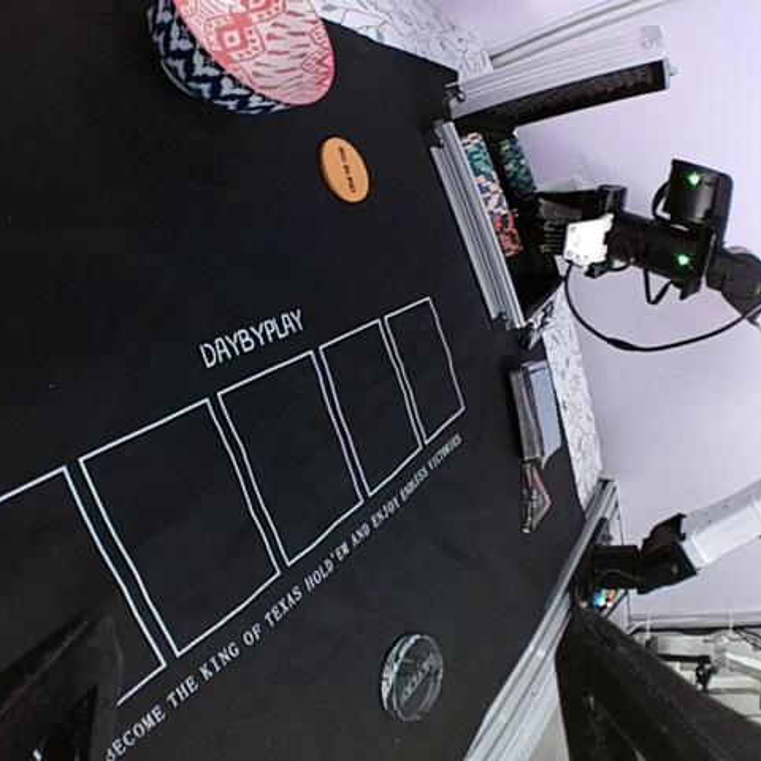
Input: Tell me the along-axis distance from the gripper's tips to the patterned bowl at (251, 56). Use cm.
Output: 27.6 centimetres ahead.
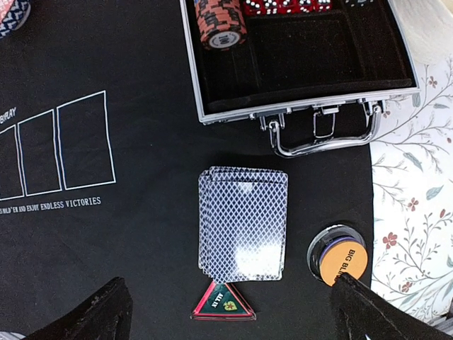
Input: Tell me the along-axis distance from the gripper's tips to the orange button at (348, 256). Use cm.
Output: 7.8 centimetres ahead.
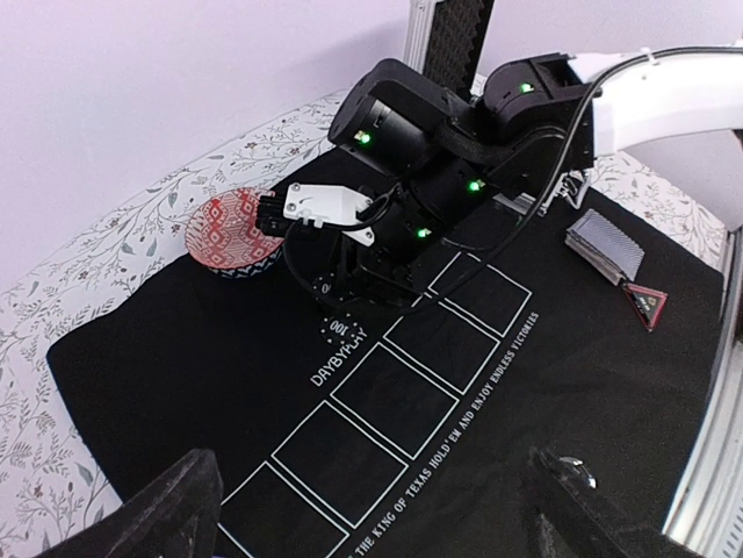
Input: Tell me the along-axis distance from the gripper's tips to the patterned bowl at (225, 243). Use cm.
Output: 34.6 centimetres ahead.
